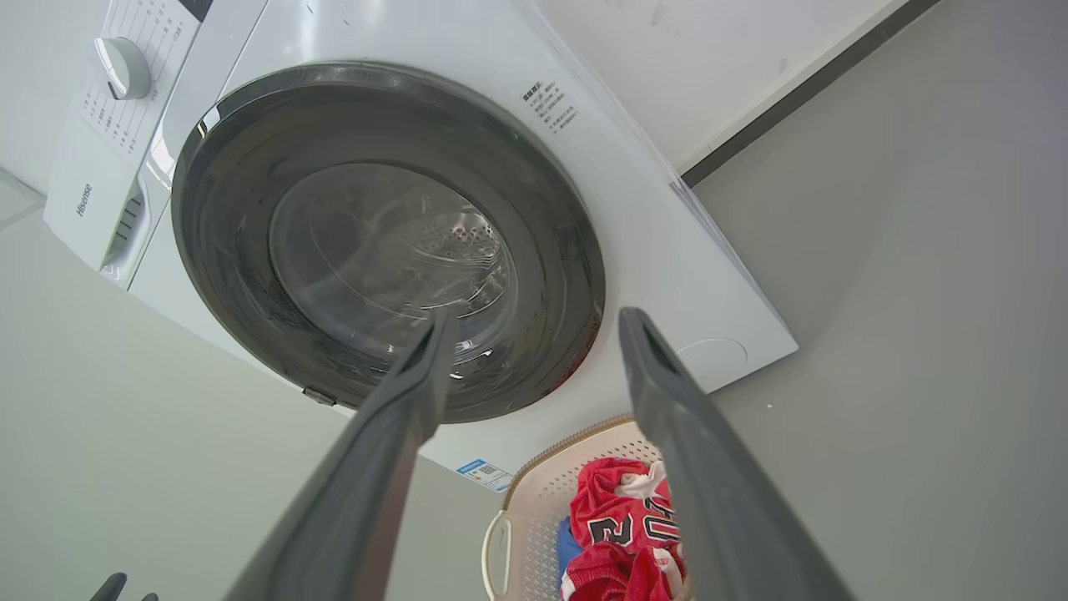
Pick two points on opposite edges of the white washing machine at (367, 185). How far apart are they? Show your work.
Real span ≈ 84.7 cm
Endpoints: (89, 66), (775, 360)
Span in the image = √((775 - 89)² + (360 - 66)²) = 746 px
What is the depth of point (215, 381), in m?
1.16
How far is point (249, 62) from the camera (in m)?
0.36
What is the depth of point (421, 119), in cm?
34.6
